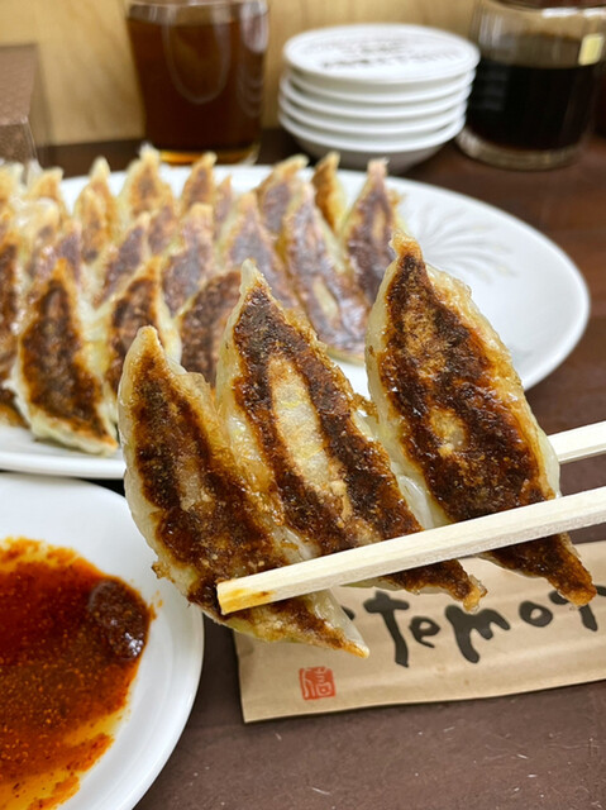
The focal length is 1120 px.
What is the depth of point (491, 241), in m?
0.532
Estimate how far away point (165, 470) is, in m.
0.356
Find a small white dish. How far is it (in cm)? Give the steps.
Pixel: (371, 110)
Opposite edges: (280, 90), (462, 103)
Size in pixels = √((462 − 280)² + (103 − 90)²) = 182 px
Real size ≈ 9.5 cm
Distance from the camera = focal length × real size / size in pixels = 1120 × 9.5 / 182 = 58.5 cm
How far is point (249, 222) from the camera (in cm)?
48.4
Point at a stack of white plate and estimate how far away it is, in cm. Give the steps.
Pixel: (376, 90)
Opposite edges: (280, 98), (469, 85)
Size in pixels = √((469 − 280)² + (98 − 85)²) = 189 px
Real size ≈ 9.9 cm
Distance from the camera = focal length × real size / size in pixels = 1120 × 9.9 / 189 = 58.7 cm
